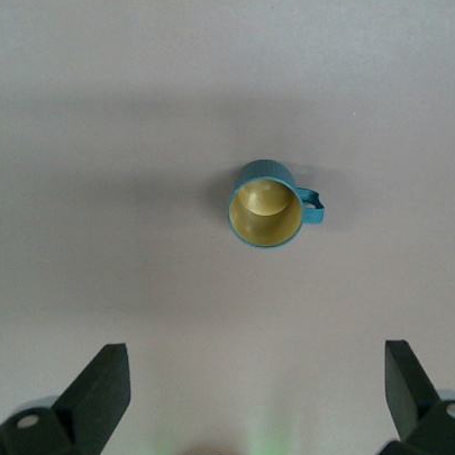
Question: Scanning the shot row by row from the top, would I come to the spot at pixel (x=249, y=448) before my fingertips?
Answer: No.

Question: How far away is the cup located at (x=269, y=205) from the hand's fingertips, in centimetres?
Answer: That's about 39 cm.

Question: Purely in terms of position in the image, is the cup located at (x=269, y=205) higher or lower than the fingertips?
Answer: The cup located at (x=269, y=205) is higher in the image.

